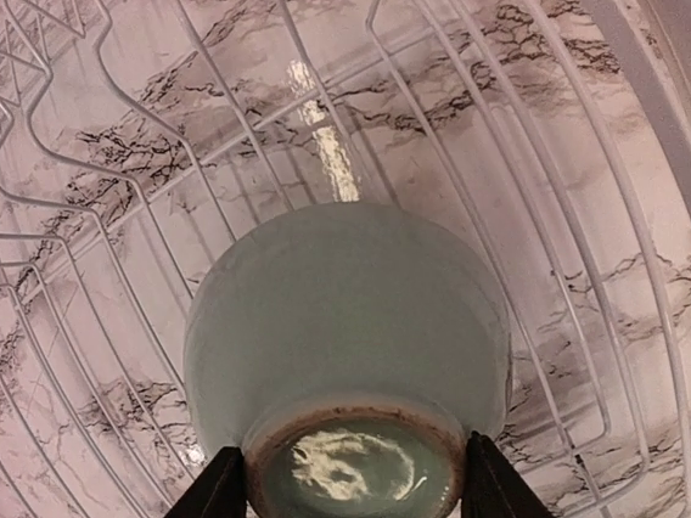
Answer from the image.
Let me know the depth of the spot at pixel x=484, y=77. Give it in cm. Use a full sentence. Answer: The camera is separated from the spot at pixel x=484, y=77 by 16.1cm.
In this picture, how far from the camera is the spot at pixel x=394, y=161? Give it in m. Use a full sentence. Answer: In this image, the depth of the spot at pixel x=394, y=161 is roughly 0.174m.
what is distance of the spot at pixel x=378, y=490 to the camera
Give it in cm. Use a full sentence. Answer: The distance between the lens and the spot at pixel x=378, y=490 is 9.1cm.
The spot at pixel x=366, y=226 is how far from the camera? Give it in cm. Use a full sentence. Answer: The distance between the lens and the spot at pixel x=366, y=226 is 12.3cm.
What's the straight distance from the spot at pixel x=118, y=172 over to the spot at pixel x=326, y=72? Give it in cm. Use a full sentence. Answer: distance from the spot at pixel x=118, y=172 to the spot at pixel x=326, y=72 is roughly 12.2cm
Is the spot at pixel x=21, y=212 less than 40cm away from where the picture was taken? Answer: yes
